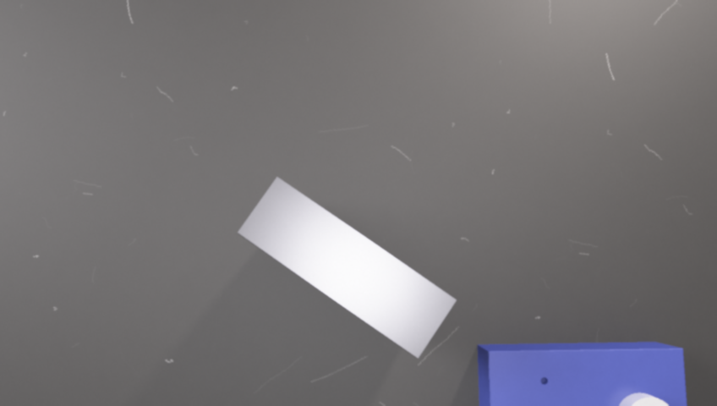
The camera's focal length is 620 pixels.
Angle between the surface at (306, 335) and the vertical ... 90 deg
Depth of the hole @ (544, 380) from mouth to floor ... 6 millimeters
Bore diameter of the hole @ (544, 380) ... 5 millimeters
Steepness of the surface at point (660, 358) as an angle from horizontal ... 0 deg
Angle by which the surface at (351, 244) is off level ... 0 deg
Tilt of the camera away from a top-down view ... 6 deg
